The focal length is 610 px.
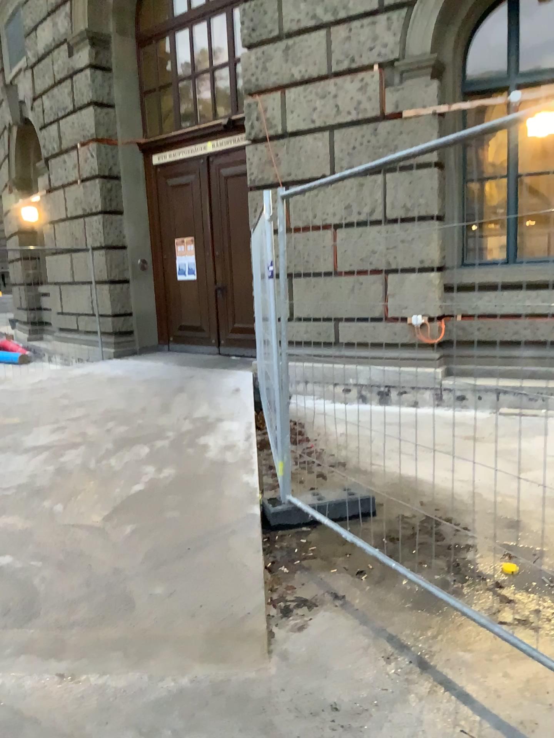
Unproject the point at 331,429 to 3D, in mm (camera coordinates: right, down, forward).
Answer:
(294, 360, 3209)

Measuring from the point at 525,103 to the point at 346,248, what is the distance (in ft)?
3.66

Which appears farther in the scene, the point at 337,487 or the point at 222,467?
the point at 222,467

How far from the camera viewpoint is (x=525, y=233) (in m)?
2.02

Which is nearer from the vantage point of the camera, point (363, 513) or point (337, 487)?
point (363, 513)

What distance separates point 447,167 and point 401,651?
187cm

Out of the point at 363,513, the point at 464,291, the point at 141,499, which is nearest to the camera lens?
the point at 464,291

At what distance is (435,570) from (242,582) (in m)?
0.90

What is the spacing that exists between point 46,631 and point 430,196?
236cm

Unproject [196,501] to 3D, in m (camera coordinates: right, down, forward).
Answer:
(-0.50, 0.88, 3.82)

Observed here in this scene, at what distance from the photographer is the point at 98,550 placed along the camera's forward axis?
3.21 metres

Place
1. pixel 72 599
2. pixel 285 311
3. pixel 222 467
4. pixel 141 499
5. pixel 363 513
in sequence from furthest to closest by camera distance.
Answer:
pixel 222 467 > pixel 141 499 > pixel 285 311 > pixel 363 513 > pixel 72 599

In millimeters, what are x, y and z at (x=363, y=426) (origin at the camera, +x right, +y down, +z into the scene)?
(425, 319, 2963)

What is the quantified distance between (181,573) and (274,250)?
5.98ft

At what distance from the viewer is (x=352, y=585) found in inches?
116

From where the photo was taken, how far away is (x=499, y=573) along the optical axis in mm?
2965

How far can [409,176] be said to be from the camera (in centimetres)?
246

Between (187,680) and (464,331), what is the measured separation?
5.39 ft

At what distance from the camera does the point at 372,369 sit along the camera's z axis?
2.86 meters

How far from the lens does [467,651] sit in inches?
93.3

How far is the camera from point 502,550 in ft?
10.5

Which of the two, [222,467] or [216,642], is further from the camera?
[222,467]

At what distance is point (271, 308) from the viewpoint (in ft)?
11.8
